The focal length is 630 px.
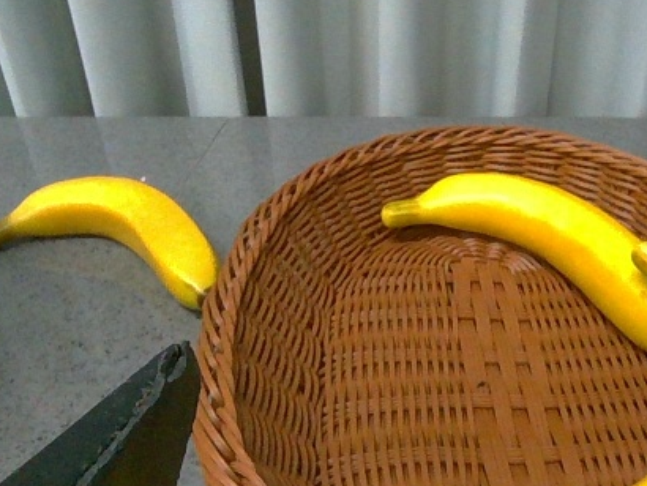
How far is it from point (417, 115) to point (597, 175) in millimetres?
283

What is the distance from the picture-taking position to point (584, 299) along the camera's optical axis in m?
0.334

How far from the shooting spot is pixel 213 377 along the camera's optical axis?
0.234m

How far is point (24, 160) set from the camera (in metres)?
0.575

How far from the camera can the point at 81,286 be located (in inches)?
15.85

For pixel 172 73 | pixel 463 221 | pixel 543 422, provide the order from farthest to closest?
1. pixel 172 73
2. pixel 463 221
3. pixel 543 422

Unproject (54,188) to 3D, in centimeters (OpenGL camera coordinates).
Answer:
(-18.1, 3.7, -44.2)

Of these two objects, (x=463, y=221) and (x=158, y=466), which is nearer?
(x=158, y=466)

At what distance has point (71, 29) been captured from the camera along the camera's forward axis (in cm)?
65.6

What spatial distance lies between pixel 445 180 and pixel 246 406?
212 millimetres

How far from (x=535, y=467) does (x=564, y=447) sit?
0.056ft

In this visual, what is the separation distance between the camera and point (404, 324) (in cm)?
33.0

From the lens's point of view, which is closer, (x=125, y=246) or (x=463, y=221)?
(x=463, y=221)

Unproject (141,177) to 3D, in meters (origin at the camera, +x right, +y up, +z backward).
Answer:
(-0.149, 0.055, -0.531)

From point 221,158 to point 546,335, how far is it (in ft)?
1.105

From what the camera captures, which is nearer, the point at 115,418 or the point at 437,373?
the point at 115,418

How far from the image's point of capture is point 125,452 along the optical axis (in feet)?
0.264

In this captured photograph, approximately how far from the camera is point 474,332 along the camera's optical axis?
1.053 feet

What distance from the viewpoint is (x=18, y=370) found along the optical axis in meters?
0.342

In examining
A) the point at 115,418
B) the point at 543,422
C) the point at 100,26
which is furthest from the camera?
the point at 100,26

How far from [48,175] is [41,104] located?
0.539 feet

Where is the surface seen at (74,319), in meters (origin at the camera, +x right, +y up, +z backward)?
(-0.141, -0.043, -0.374)

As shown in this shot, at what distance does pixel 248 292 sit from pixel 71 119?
17.95 inches
